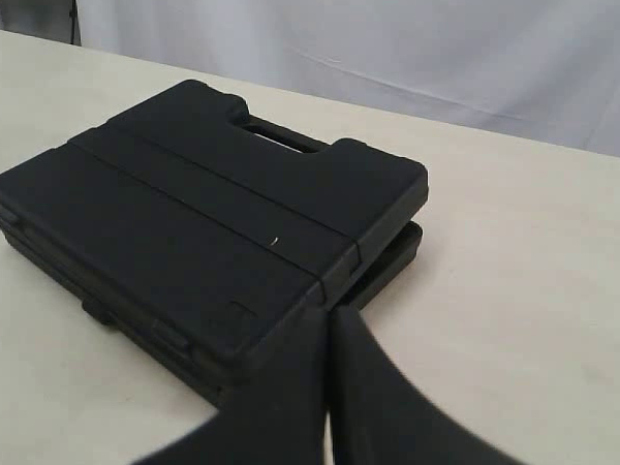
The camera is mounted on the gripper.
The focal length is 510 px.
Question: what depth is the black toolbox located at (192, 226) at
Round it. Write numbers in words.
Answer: Thirty-five centimetres.

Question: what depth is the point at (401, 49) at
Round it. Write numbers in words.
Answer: One hundred centimetres.

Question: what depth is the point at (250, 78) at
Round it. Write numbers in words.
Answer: One hundred six centimetres.

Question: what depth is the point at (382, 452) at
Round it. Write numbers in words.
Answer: Six centimetres.

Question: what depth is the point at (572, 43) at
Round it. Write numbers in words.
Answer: Eighty-nine centimetres.

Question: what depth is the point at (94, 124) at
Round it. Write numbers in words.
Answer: Sixty-one centimetres.

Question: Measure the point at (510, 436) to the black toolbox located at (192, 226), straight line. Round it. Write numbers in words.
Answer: Twenty-four centimetres.

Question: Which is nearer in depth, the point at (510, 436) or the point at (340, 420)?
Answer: The point at (340, 420).

